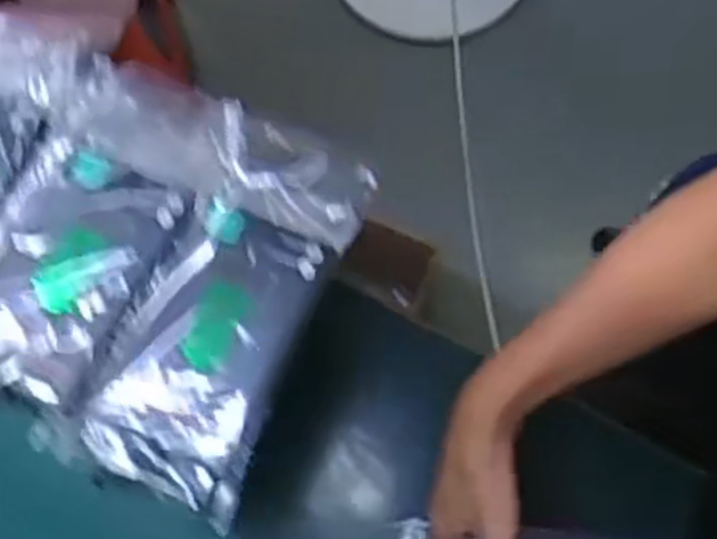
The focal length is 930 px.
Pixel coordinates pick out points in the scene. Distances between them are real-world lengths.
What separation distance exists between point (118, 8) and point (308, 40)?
98.4 cm

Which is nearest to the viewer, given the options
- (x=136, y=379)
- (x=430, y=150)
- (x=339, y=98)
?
(x=136, y=379)

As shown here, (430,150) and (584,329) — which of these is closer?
(584,329)

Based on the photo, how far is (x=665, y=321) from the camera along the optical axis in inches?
20.80

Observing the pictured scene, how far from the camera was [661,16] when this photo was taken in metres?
1.814

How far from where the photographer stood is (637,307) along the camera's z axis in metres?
0.530

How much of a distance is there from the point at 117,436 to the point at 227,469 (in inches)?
2.34

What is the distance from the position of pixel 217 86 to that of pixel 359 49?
1.164 feet

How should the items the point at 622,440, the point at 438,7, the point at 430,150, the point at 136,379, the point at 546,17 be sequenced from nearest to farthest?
1. the point at 136,379
2. the point at 622,440
3. the point at 438,7
4. the point at 546,17
5. the point at 430,150

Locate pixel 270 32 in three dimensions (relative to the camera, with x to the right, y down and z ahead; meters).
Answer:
(-0.182, -0.489, 1.925)

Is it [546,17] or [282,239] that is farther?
[546,17]

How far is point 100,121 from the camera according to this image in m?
0.575

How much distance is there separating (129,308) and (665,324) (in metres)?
0.298

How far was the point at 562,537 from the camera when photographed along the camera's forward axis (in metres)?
0.573

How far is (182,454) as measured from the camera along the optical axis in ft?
1.604

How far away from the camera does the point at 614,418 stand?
69.2 cm

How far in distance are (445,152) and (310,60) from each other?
19.10 inches

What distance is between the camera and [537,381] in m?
0.553

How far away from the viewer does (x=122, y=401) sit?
0.494 m

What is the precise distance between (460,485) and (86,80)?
13.72 inches

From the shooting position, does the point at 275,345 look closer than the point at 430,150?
Yes

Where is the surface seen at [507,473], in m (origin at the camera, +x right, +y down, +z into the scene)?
(0.089, 0.122, 0.558)

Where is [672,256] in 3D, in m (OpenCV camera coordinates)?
(0.176, -0.007, 0.519)
